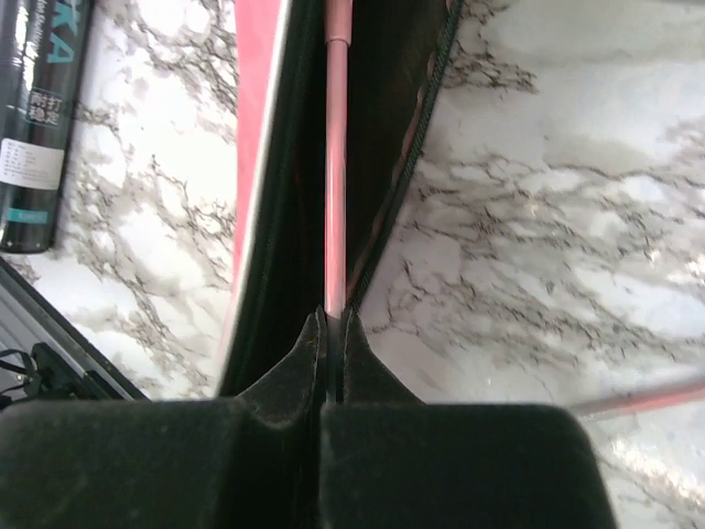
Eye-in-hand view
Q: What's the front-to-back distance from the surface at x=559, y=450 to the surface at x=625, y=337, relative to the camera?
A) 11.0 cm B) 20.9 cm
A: B)
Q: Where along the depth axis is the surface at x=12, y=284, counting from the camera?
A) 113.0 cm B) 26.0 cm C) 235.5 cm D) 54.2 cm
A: D)
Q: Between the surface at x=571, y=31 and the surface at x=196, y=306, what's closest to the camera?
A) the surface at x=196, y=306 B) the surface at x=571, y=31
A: B)
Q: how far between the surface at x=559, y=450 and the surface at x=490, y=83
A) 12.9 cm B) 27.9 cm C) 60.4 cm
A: B)
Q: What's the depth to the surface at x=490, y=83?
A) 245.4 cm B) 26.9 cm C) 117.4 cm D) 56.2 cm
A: B)
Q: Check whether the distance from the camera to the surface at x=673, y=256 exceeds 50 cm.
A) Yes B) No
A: B)
